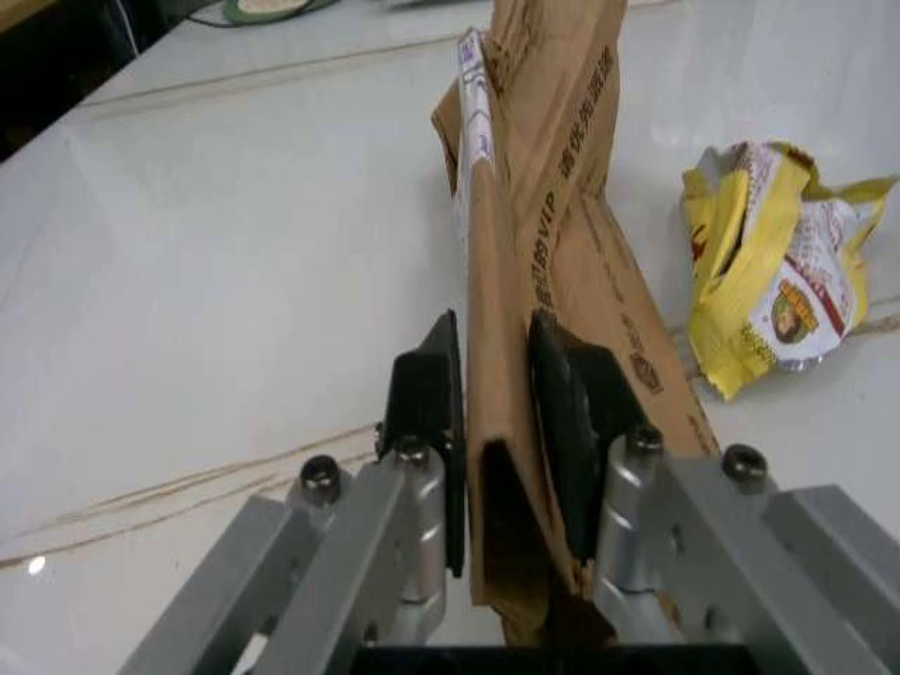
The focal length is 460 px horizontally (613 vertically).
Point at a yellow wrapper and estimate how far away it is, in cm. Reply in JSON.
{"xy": [767, 283], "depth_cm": 15.2}
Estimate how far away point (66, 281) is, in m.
0.279
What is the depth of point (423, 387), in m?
0.099
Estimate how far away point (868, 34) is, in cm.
28.7
